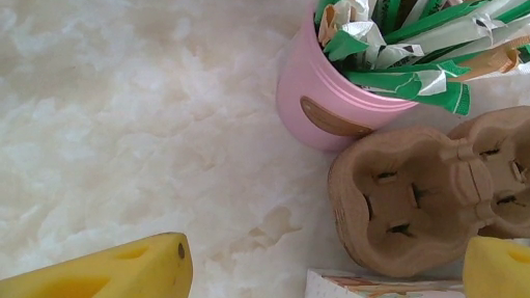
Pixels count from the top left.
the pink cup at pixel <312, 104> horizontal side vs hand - left
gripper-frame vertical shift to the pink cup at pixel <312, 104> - 2.3 inches down
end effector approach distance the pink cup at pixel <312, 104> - 7.8 inches
